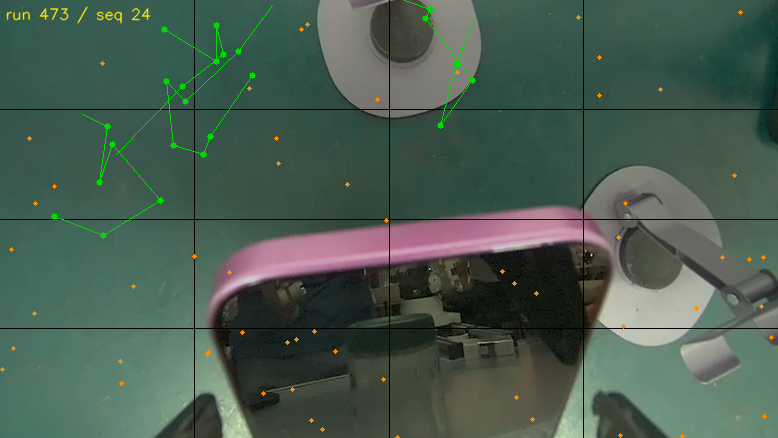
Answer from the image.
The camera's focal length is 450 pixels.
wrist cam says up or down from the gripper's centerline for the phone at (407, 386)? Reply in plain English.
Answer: In the gripper's camera frame, the direction toward the phone at (407, 386) is up.
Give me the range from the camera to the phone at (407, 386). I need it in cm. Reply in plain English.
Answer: The camera depth at the phone at (407, 386) is 9.1 centimetres.
